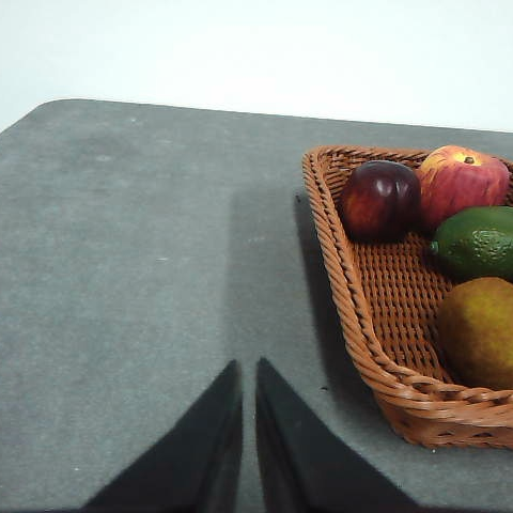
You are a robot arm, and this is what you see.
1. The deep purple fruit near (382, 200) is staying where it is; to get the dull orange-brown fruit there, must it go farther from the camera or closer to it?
farther
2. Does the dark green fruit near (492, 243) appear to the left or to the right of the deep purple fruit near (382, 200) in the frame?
right
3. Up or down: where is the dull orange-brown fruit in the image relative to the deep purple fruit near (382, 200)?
down
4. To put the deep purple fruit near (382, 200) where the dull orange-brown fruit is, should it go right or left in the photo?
right
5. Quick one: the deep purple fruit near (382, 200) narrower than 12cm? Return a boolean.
true
